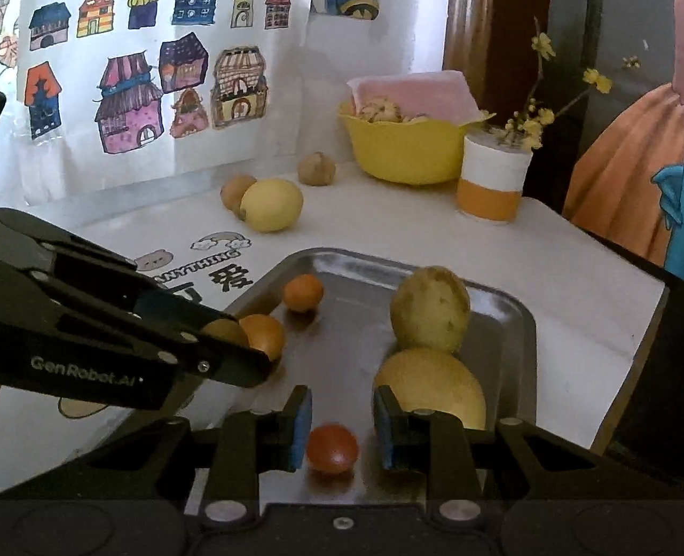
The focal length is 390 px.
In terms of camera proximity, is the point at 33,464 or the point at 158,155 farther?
the point at 158,155

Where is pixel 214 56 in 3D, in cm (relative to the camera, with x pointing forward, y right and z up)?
(39.8, -14.7, 25.9)

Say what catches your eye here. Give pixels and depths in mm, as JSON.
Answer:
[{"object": "small red tomato-like fruit", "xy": [332, 448], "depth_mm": 164}]

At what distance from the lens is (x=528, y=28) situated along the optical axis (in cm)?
54.0

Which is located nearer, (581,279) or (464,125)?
(581,279)

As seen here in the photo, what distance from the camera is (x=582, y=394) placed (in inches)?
8.87

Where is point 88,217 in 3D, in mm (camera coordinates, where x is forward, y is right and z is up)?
(394, -294, 74)

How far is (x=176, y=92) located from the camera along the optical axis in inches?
15.16

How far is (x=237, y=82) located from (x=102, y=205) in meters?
0.219

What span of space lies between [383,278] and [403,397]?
168 millimetres

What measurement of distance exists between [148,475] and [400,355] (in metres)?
0.143

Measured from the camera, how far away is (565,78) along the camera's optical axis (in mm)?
597

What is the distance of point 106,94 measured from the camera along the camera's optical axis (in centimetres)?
33.9

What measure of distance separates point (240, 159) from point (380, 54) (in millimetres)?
285

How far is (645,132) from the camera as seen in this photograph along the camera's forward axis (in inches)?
20.93

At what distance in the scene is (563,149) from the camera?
66.5 centimetres

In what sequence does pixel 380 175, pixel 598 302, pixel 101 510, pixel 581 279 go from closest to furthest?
1. pixel 101 510
2. pixel 598 302
3. pixel 581 279
4. pixel 380 175

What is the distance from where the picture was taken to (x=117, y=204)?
1.357 feet
